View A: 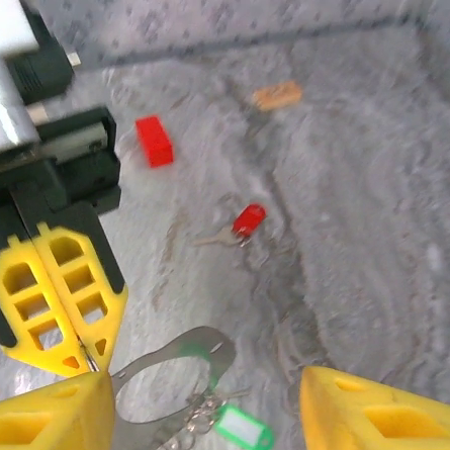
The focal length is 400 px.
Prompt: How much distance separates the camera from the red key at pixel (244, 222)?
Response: 416 mm.

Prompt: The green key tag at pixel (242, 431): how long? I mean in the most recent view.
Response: 46 mm.

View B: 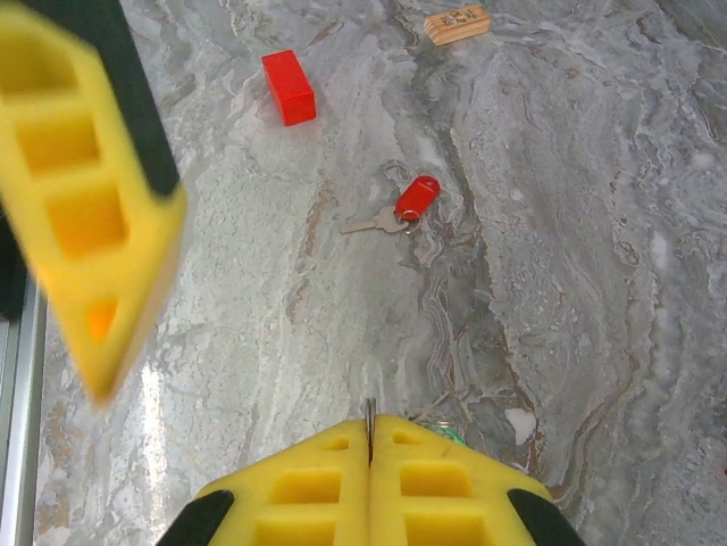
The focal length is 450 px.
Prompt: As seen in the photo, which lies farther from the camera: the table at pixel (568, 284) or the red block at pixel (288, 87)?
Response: The red block.

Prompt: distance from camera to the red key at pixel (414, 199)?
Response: 349 mm.

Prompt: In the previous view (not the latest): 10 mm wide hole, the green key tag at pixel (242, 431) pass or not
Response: Nope.

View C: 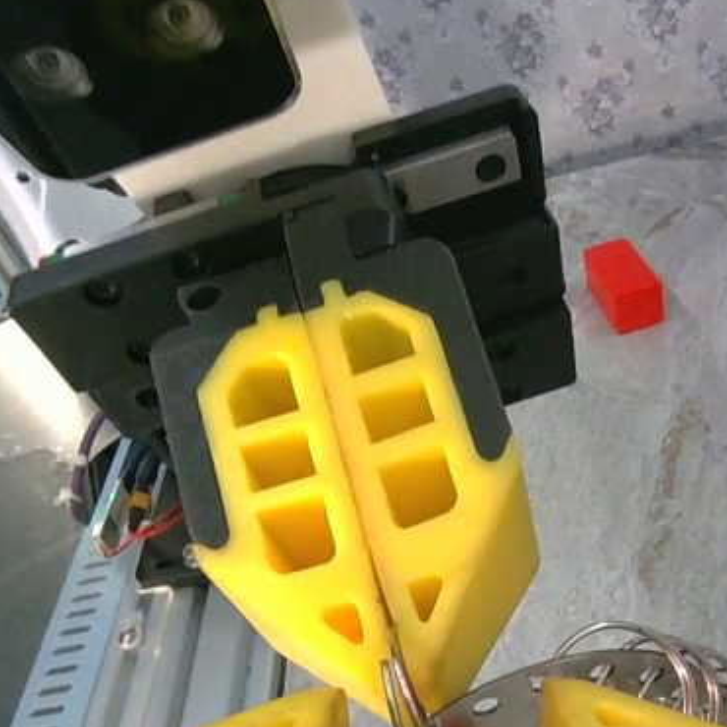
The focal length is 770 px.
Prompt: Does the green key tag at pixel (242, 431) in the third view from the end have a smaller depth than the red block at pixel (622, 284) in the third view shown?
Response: Yep.

